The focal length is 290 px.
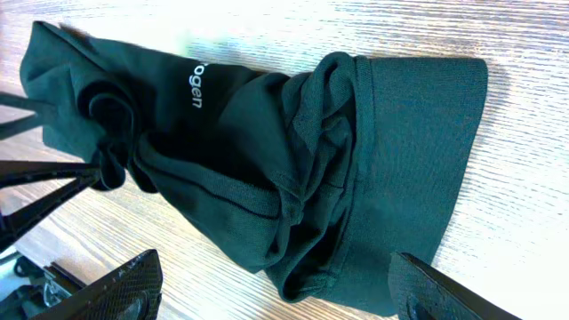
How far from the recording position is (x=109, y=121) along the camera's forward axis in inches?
9.71

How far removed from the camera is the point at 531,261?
6.59 inches

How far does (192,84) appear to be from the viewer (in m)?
0.215

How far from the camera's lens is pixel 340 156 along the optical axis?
0.187 meters

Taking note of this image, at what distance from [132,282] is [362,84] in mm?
140

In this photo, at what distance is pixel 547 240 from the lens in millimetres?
160

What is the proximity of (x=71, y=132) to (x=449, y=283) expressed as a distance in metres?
0.320

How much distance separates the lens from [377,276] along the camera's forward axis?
198 millimetres

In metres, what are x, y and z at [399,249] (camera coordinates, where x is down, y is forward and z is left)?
(0.061, 0.195, -0.080)

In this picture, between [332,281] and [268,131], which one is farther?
[332,281]

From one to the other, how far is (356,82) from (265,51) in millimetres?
80

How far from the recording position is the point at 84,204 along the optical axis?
424mm

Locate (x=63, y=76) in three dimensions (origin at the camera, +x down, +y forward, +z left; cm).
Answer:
(-7.2, 24.6, 18.8)

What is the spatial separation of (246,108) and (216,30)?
0.083 metres

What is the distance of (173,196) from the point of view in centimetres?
19.4

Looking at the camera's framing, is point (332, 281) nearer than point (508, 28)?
No

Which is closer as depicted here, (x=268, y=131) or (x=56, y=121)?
(x=268, y=131)

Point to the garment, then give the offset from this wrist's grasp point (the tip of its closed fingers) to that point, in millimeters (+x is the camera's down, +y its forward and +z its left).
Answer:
(302, 152), offset (-39, 80, -13)
